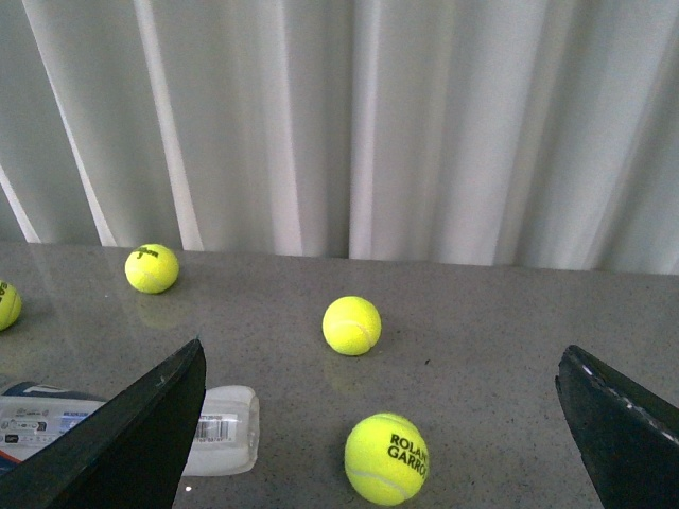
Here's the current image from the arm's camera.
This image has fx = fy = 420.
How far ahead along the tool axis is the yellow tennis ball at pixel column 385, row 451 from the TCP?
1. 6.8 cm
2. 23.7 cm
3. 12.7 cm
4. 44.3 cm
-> 3
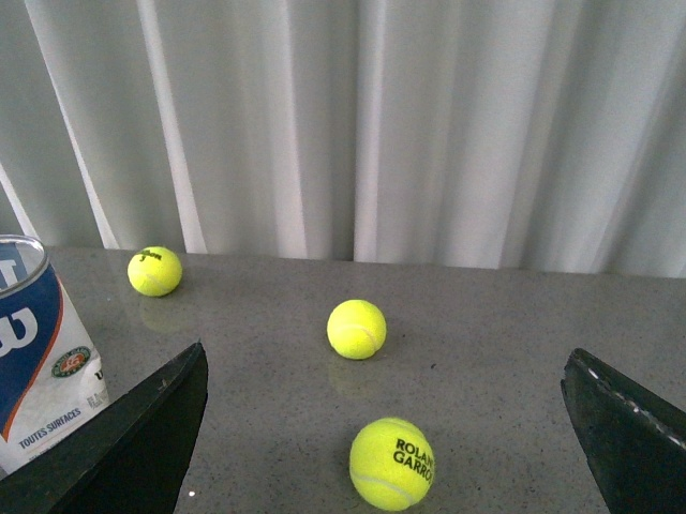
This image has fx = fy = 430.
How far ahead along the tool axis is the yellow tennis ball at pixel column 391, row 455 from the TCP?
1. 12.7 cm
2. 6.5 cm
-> 1
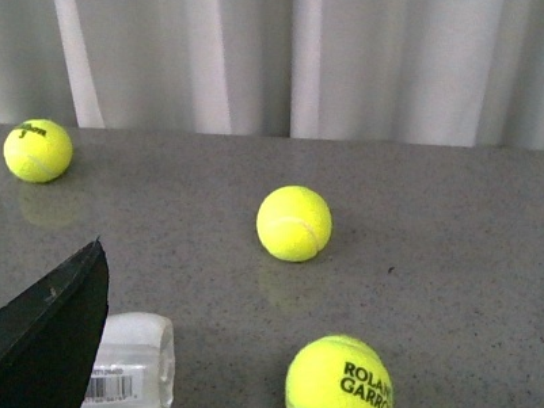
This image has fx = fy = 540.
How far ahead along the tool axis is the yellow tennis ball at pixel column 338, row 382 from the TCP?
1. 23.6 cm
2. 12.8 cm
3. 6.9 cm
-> 2
